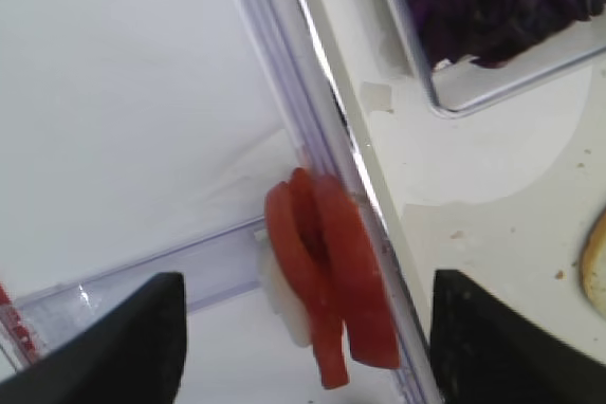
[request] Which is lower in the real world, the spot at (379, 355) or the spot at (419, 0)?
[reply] The spot at (419, 0)
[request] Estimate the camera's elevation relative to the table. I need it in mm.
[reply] About 221 mm
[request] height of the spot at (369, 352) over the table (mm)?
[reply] About 55 mm
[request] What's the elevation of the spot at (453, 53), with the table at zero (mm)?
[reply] About 19 mm
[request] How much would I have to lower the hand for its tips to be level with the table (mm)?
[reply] About 117 mm
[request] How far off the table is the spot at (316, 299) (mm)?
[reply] About 55 mm
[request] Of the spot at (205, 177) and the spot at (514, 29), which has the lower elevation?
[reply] The spot at (205, 177)
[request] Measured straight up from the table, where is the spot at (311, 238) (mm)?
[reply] About 48 mm
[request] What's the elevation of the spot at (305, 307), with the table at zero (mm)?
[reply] About 54 mm
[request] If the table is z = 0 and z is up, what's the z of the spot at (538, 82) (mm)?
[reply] About 0 mm
